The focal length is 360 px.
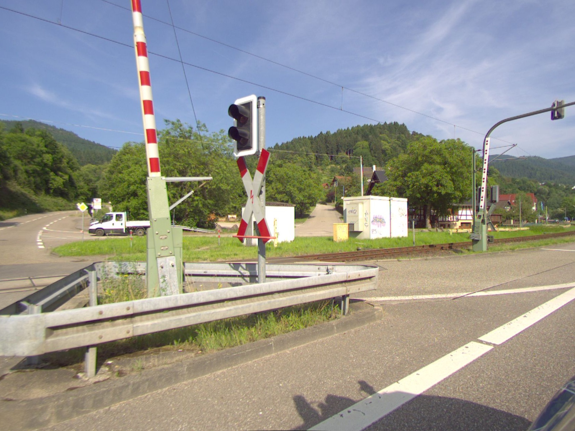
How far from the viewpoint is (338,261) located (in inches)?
497

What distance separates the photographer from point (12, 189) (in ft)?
254

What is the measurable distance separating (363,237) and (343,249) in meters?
7.24

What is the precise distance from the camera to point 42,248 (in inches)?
767

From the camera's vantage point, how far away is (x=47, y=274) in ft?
30.5

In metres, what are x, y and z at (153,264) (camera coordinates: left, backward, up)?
(4.22, -11.22, -1.48)

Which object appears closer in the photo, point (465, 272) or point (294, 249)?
point (465, 272)

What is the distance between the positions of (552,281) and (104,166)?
62437 mm

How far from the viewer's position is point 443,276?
899 centimetres

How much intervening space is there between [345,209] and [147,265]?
17975 mm

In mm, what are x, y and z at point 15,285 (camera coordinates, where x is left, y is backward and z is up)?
(5783, -7569, -1426)

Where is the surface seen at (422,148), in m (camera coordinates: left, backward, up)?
(-16.95, -44.70, 8.03)

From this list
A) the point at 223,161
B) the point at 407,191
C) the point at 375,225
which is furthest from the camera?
the point at 407,191

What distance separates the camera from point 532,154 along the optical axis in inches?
1066

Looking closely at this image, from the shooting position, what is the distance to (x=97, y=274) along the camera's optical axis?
5839mm

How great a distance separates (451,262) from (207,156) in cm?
3041

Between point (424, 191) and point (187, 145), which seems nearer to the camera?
point (187, 145)

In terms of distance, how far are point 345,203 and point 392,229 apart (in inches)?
152

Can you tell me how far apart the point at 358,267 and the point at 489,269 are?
3687mm

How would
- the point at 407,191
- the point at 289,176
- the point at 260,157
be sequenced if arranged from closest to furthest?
1. the point at 260,157
2. the point at 407,191
3. the point at 289,176

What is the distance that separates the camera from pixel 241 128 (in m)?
4.75

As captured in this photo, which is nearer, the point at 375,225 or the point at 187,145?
the point at 375,225

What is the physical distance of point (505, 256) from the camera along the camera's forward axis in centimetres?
1384
